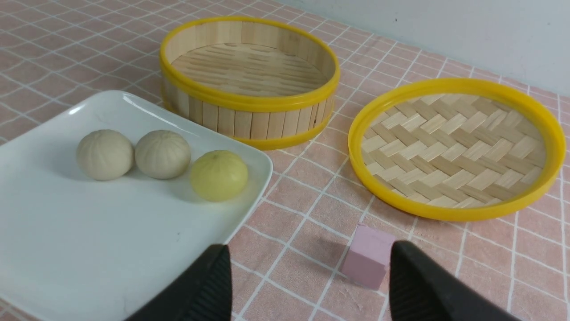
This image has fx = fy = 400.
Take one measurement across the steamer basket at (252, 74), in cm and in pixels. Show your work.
Real size ≈ 21.0 cm
Edges: (160, 56), (333, 102)
Size in pixels = √((333 - 160)² + (102 - 56)²) = 179 px
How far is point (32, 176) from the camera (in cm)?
38.2
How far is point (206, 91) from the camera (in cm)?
43.5
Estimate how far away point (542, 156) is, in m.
0.426
